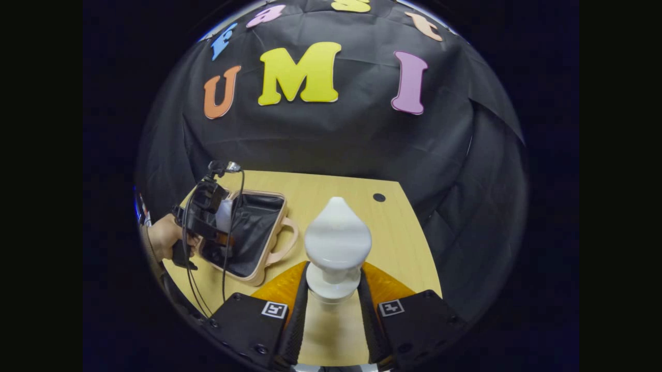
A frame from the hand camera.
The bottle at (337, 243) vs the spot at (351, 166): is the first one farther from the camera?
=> no
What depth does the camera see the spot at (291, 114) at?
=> about 61.6 cm
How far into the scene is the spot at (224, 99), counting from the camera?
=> about 56.7 cm
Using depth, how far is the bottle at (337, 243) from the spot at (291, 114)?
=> about 71.0 cm
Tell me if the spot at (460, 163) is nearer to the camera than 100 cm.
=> yes
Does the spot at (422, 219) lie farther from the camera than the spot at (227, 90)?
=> yes
